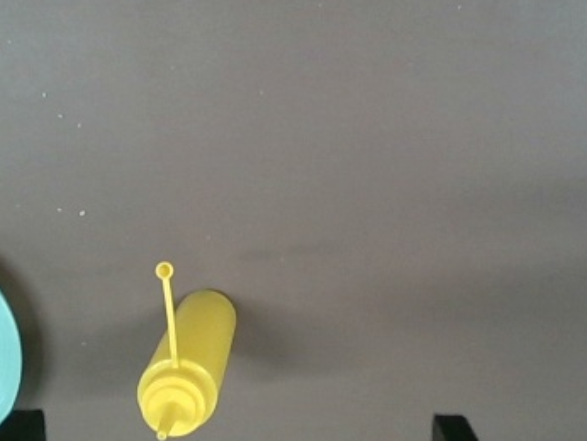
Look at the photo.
Pixel (x=73, y=114) appears at a camera distance of 498 millimeters.
From pixel (x=99, y=438) to pixel (x=250, y=328) it is 160 millimeters.
From where the picture was taken, pixel (x=508, y=250) is about 515 millimeters away.
The range from the camera to pixel (x=214, y=163) is 504 millimeters.
